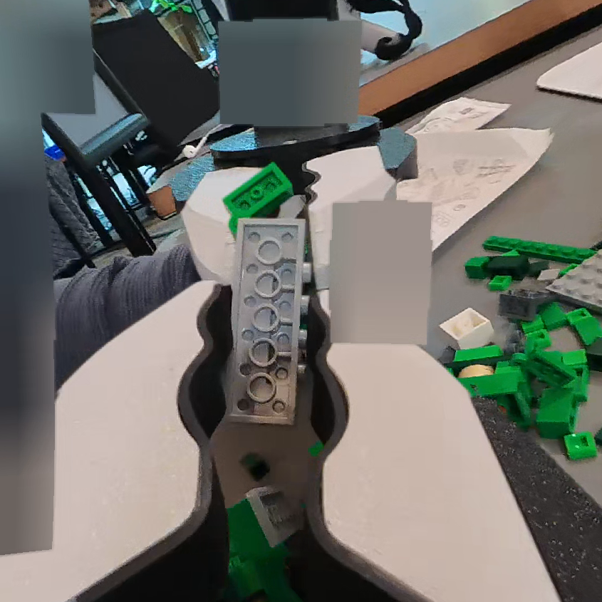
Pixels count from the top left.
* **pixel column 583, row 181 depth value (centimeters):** 33.5
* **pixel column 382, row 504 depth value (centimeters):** 7.4
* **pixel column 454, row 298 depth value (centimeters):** 29.0
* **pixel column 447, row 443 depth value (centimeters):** 8.5
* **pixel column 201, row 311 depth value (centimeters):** 11.3
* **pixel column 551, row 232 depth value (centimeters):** 30.4
